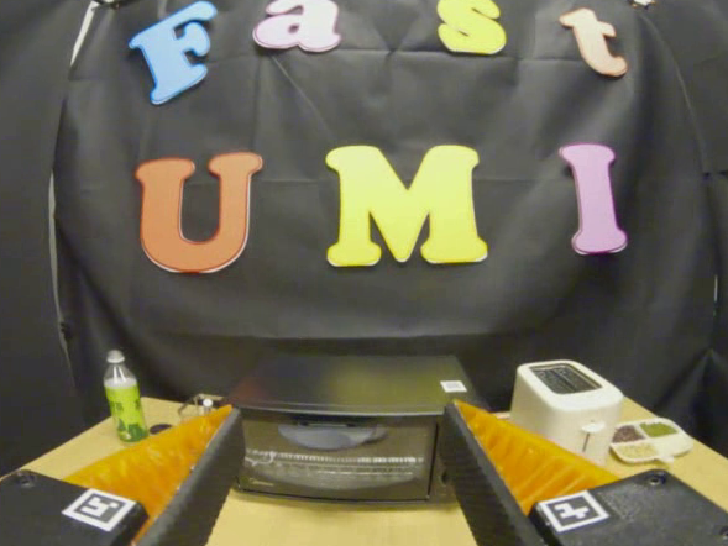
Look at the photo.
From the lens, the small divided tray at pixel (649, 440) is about 514 millimeters away.
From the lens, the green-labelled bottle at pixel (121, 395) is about 565 millimeters away.
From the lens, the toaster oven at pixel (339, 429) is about 433 millimeters away.
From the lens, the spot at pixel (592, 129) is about 855 millimeters away.
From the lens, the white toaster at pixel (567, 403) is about 476 millimeters away.
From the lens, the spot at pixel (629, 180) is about 845 millimeters away.
